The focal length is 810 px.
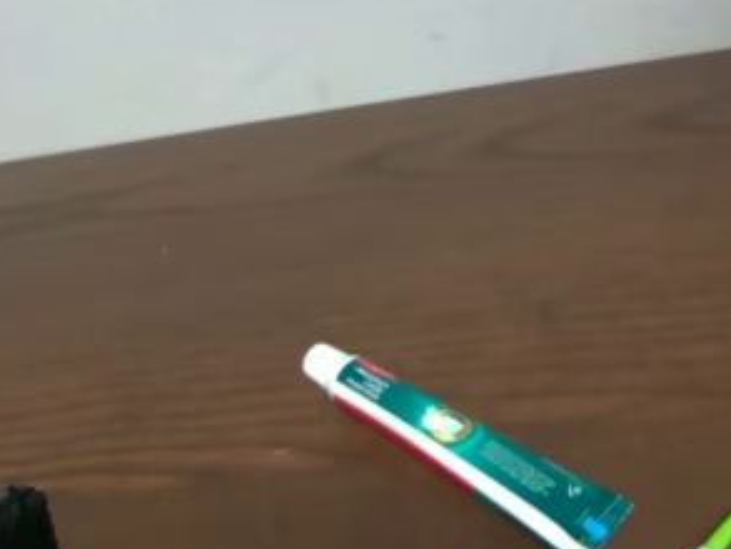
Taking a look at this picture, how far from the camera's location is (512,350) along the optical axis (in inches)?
14.21

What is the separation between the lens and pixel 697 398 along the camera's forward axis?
31.8 centimetres

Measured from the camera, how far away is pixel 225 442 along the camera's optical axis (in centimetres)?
35.0

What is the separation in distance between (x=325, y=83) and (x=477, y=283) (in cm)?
26.1

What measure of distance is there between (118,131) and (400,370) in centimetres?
36.9

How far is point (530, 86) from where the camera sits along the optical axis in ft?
1.936

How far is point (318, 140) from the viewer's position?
0.578m

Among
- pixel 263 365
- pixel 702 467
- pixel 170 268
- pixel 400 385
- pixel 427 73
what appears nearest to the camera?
pixel 702 467

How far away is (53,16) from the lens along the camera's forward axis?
58.0 centimetres

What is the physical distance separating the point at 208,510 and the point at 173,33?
381 millimetres

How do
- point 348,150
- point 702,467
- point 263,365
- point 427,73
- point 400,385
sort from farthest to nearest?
point 427,73
point 348,150
point 263,365
point 400,385
point 702,467

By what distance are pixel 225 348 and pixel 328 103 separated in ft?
0.890

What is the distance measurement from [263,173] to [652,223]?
0.261 m

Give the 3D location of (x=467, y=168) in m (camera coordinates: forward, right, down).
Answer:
(0.504, 0.065, -0.067)

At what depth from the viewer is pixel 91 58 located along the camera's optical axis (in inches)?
23.56

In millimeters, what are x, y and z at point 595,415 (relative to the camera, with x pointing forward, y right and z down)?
(321, 92, 56)

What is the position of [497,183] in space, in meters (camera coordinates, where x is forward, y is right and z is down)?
(0.483, 0.080, -0.055)

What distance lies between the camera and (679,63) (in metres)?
0.577

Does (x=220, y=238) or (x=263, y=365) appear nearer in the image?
(x=263, y=365)

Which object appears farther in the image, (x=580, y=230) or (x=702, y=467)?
(x=580, y=230)

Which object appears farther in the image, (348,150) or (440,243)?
(348,150)

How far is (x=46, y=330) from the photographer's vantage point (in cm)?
44.6

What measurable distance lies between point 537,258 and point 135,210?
0.896ft
